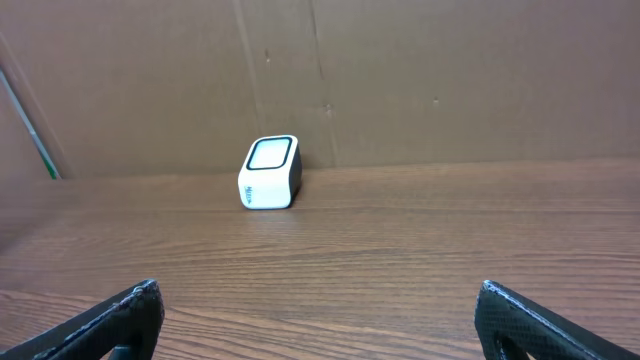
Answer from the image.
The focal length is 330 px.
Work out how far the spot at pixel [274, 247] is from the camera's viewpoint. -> Looks like 449 millimeters.
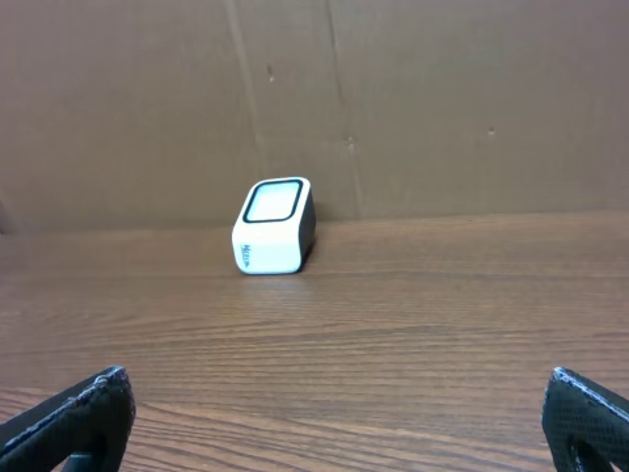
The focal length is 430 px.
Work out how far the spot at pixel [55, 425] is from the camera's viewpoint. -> Looks like 72 millimeters.
